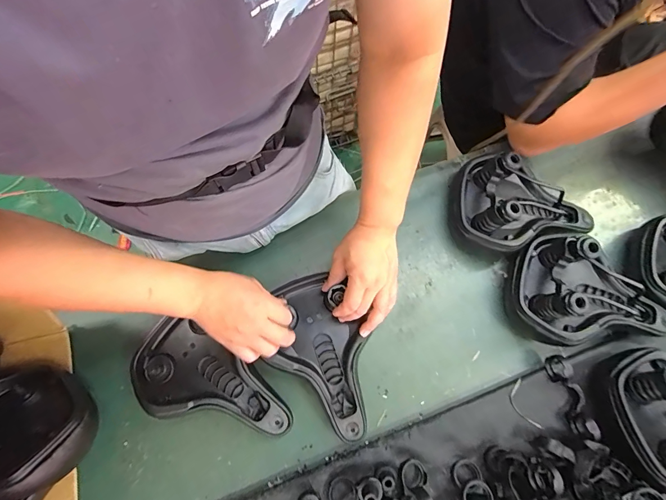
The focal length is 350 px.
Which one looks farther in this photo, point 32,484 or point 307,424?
point 307,424

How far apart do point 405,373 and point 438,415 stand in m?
0.078

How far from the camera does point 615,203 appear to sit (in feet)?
2.200

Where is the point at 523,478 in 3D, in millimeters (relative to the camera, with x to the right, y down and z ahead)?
(261, 311, 473)

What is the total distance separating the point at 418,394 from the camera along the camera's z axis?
0.561m

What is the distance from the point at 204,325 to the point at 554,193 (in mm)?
607

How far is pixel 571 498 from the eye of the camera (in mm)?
470

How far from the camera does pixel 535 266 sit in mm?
592

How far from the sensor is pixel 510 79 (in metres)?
0.590

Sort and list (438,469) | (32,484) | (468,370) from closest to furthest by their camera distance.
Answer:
1. (32,484)
2. (438,469)
3. (468,370)

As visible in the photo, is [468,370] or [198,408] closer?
[198,408]

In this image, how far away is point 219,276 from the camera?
433 mm

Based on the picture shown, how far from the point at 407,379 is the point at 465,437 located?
0.115 meters

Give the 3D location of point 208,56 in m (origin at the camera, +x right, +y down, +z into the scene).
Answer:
(-0.073, -0.114, 0.204)

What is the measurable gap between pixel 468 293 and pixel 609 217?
1.082 ft

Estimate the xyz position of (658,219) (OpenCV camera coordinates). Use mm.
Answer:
(573, -53, 608)

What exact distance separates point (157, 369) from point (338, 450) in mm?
299

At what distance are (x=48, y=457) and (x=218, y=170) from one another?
406mm

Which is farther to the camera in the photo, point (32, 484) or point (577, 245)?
point (577, 245)

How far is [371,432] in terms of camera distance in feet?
1.768

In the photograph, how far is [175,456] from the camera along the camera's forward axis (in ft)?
1.741

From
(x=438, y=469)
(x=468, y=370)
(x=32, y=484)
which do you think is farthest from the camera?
(x=468, y=370)

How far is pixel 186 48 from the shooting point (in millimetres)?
191
